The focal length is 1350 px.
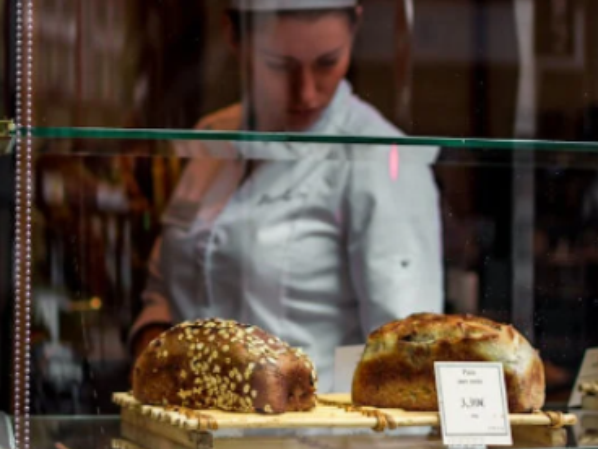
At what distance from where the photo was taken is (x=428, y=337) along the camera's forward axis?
62.6 inches

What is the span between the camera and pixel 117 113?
67.1 inches

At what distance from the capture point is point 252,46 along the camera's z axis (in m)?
1.86

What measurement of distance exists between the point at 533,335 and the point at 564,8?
1.52 feet

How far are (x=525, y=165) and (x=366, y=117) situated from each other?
0.76 feet

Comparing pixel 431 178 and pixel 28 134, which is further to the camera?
pixel 431 178

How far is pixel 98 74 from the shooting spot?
5.53 feet

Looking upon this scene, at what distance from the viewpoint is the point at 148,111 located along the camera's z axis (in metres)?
1.78

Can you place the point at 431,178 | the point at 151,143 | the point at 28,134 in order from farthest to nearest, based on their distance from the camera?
the point at 431,178 → the point at 151,143 → the point at 28,134

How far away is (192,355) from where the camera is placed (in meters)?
1.55

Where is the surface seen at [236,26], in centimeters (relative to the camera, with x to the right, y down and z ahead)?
(-9, -27, 187)

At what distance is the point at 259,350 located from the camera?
154 centimetres

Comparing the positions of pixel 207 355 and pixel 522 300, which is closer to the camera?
pixel 207 355

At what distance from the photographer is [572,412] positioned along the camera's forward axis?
1781 millimetres

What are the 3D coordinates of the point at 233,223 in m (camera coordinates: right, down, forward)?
(-0.09, 0.00, 1.91)

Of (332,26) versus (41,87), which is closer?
(41,87)

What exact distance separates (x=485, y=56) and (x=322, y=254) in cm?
36

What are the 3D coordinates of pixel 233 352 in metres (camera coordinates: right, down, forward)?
(-0.08, 0.15, 1.54)

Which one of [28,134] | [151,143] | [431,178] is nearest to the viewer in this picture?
[28,134]

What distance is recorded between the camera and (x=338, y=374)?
5.90 ft

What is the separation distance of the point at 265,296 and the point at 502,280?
331 mm

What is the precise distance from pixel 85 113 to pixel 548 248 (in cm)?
70
